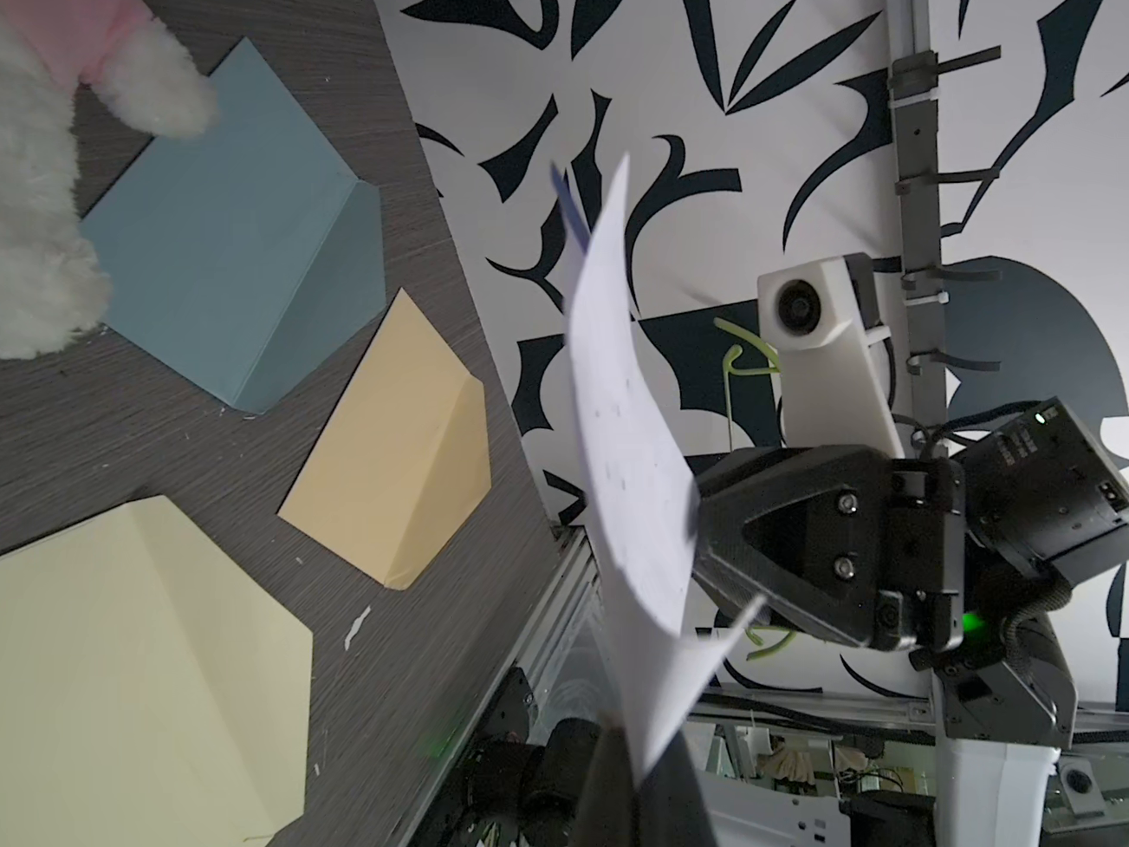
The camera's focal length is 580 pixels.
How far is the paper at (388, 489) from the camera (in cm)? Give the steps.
True size ≈ 21.5 cm
Opposite edges: (349, 561), (460, 360)
Apparent size = √((460 - 349)² + (561 - 360)²) = 230 px
Depth = focal length · true size / apparent size = 580 · 21.5 / 230 = 54.2 cm
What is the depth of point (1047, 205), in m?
0.49
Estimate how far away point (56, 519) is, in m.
0.29
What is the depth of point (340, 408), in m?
0.45
